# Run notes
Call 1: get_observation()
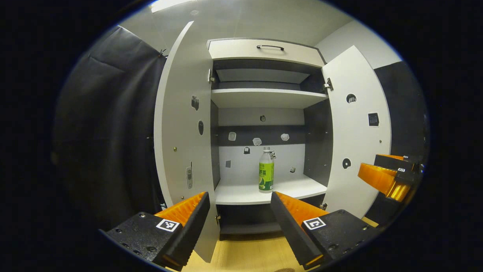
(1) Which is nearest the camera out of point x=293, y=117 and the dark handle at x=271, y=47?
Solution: The dark handle at x=271, y=47
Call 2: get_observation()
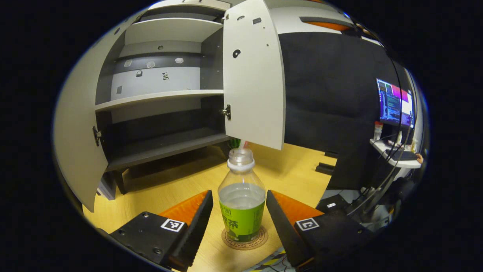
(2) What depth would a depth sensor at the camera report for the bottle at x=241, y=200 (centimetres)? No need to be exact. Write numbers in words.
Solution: Twelve centimetres
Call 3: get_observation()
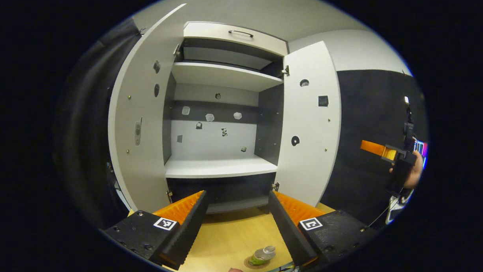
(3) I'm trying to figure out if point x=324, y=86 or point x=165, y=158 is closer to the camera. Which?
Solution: Point x=324, y=86
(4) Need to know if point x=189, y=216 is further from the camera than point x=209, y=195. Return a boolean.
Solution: False
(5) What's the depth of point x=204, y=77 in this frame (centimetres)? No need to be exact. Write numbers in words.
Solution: Fifty-one centimetres
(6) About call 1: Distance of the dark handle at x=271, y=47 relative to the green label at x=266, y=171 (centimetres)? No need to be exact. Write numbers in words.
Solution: Fifty-nine centimetres
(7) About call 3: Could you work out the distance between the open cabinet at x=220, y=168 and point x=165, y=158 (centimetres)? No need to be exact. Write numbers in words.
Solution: Twenty-four centimetres
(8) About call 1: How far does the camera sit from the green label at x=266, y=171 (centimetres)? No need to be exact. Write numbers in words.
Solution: Forty-six centimetres
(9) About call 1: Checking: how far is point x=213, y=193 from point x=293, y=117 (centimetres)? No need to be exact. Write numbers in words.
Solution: Fifty-nine centimetres
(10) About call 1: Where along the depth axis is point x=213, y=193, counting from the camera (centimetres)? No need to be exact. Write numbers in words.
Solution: Thirty-eight centimetres
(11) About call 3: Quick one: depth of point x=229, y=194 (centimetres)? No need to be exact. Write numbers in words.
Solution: Fifty-seven centimetres
